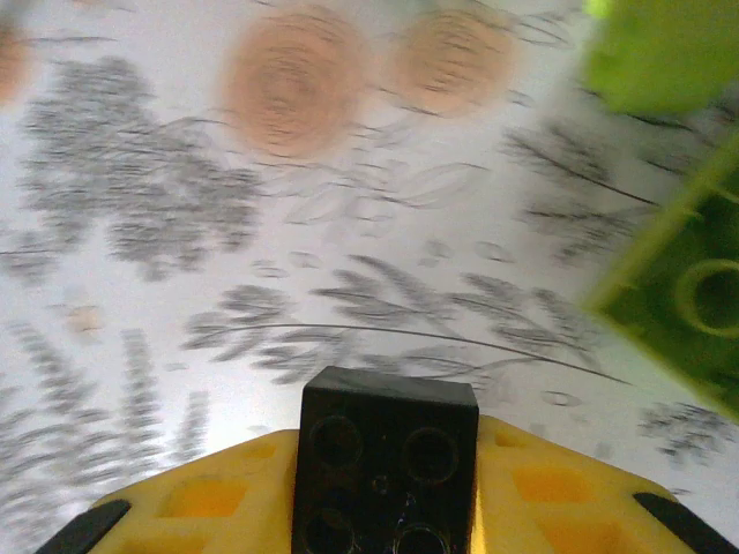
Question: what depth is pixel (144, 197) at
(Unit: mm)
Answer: 130 millimetres

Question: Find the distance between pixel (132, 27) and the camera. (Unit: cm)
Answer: 13 centimetres

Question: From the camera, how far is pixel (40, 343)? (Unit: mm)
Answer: 138 millimetres

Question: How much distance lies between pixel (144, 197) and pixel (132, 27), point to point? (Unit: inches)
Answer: 2 inches

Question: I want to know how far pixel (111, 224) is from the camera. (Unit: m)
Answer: 0.13 metres

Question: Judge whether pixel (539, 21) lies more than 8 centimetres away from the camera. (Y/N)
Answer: Y

